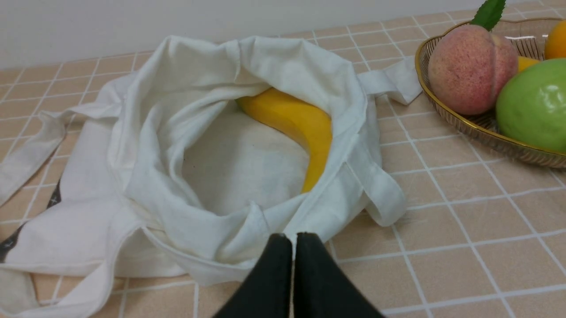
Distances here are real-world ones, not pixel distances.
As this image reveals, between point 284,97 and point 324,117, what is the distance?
1.95 inches

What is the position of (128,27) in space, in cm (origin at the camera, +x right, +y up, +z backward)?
(-20.2, 17.7, -51.9)

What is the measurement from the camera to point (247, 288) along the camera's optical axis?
0.278 ft

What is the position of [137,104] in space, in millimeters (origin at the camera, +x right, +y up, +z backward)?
(-107, 44, -291)

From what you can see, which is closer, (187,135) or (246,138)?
(187,135)

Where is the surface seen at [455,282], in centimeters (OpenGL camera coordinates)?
(11.1, -7.7, -26.2)

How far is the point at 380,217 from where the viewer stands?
0.271 metres

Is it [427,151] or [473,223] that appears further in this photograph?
[427,151]

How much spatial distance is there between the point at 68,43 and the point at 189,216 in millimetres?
419

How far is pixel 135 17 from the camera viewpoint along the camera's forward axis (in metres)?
0.513

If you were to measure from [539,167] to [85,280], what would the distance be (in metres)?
0.360

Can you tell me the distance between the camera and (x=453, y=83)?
360mm

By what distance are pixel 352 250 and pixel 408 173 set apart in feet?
0.319

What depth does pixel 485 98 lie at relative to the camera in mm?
355

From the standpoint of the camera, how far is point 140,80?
11.62 inches

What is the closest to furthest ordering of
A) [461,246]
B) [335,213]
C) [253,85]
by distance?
[335,213], [461,246], [253,85]

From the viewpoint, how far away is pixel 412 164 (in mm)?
349

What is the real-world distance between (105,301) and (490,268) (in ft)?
0.806

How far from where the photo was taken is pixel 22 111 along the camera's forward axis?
44.4 cm

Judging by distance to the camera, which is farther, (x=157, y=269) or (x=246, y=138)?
(x=246, y=138)

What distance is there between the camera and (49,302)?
261mm

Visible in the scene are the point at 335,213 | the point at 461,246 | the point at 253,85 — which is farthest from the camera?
the point at 253,85

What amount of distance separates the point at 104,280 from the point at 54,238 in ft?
0.177
